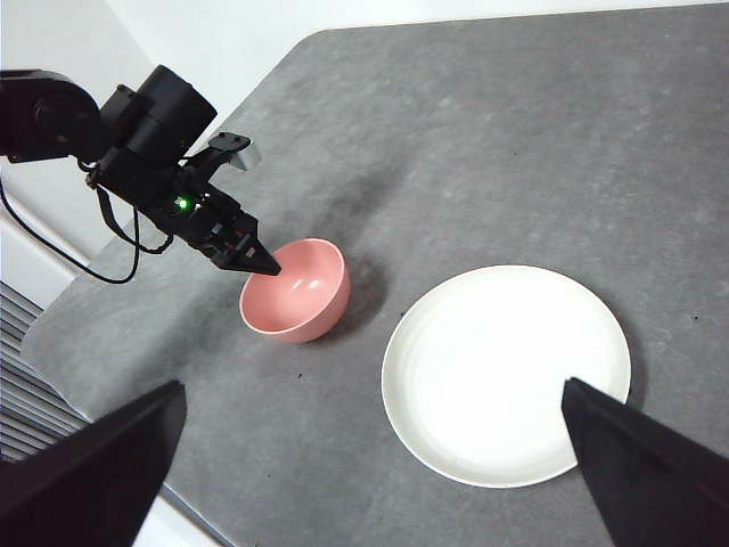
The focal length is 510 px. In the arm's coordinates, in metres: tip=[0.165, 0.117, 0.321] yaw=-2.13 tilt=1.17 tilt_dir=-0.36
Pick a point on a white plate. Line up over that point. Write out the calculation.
White plate: pixel (482, 356)
Where the gripper would land: below the picture
Error right in the picture: about -0.022 m
Error up in the picture: about 0.197 m
Picture right, in the arm's axes = (cos(yaw), sin(yaw)) = (cos(-2.13), sin(-2.13)) = (-0.531, -0.848)
Picture up, in the arm's axes = (-sin(yaw), cos(yaw)) = (0.848, -0.531)
Move = error right * picture right + error up * picture up = -0.022 * (-0.531, -0.848) + 0.197 * (0.848, -0.531) = (0.179, -0.086) m
Goal = tip + move = (0.165, 0.117) + (0.179, -0.086) = (0.344, 0.031) m
Distance to move = sqrt(0.179^2 + (-0.086)^2) = 0.199 m
Lined up to begin with (within 0.02 m)? 0.199 >= 0.02, so no
